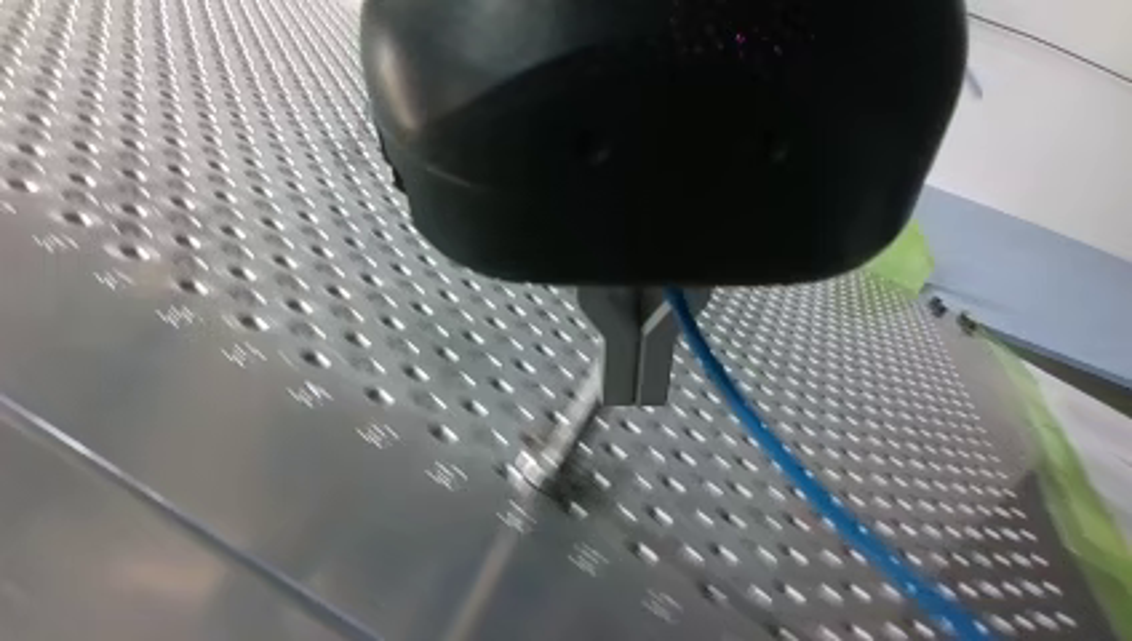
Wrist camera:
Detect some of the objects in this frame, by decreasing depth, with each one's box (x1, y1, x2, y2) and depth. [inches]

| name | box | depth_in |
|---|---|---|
| green tape | [862, 222, 934, 294] | 32.0 |
| green tape | [985, 337, 1132, 641] | 14.8 |

